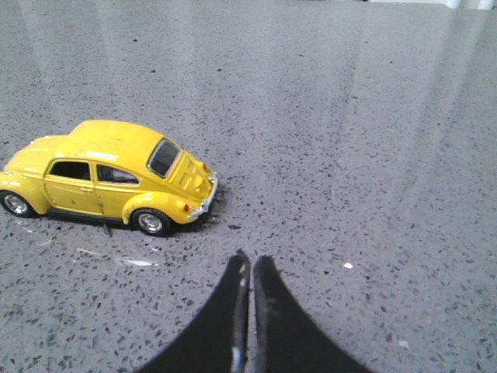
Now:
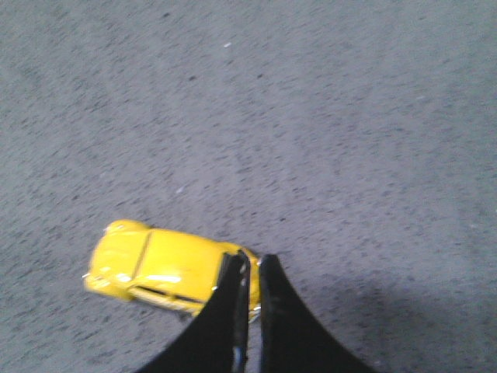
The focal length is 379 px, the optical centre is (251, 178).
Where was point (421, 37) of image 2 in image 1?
[361, 54]
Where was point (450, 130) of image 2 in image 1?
[398, 99]
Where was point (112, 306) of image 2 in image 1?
[21, 224]
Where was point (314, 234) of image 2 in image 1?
[271, 164]
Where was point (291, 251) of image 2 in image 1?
[246, 176]
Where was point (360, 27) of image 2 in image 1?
[306, 49]
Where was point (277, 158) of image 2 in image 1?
[231, 117]
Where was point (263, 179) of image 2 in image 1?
[216, 130]
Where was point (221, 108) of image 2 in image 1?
[175, 88]
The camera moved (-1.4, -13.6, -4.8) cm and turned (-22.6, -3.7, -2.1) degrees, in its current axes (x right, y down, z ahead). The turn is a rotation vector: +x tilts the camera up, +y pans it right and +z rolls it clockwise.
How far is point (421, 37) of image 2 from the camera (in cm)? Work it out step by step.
Match in image 1: (361, 54)
Lens distortion: small
Corrected for the turn = (361, 54) rotated by (22.6, 3.7, 2.1) degrees = (430, -148)
Parallax in y = -148 − 37 = -185 px
Pixels from centre = -148 − 178 = -326 px
Depth = (focal length × move down − pixels from centre × move ahead) / parallax = (379 × (-13.6) − (-326) × (-4.8)) / (-185) = (-5154.4 − 1564.8) / (-185) = -6719.2 / (-185) = 36.3 cm
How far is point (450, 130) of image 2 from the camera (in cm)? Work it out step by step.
Match in image 1: (398, 99)
Lens distortion: small
Corrected for the turn = (398, 99) rotated by (22.6, 3.7, 2.1) degrees = (465, -79)
Parallax in y = -79 − 130 = -209 px
Pixels from centre = -79 − 178 = -257 px
Depth = (focal length × move down − pixels from centre × move ahead) / parallax = (379 × (-13.6) − (-257) × (-4.8)) / (-209) = (-5154.4 − 1233.6) / (-209) = -6388 / (-209) = 30.6 cm
